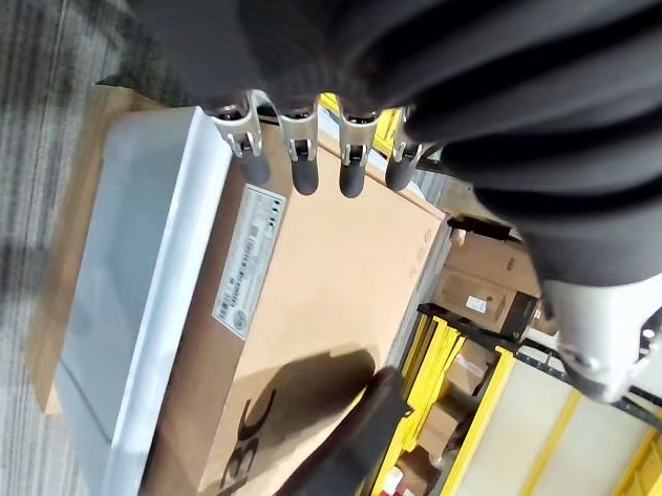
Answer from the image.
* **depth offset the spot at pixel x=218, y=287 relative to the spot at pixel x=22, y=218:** -258 mm
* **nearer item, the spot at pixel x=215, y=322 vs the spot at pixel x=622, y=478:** the spot at pixel x=215, y=322
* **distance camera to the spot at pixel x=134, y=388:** 304 mm
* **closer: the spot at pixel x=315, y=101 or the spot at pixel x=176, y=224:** the spot at pixel x=315, y=101
